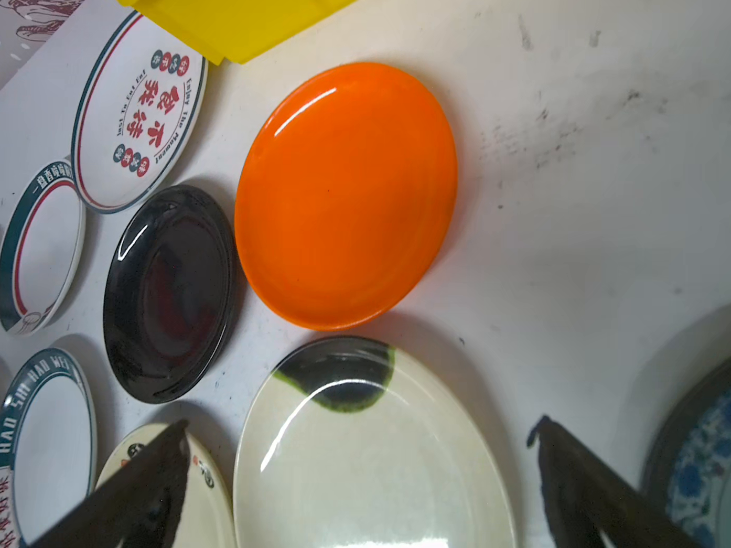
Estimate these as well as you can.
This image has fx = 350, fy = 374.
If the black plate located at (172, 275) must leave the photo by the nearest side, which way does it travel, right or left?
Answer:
left
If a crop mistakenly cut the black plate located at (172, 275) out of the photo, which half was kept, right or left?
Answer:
right
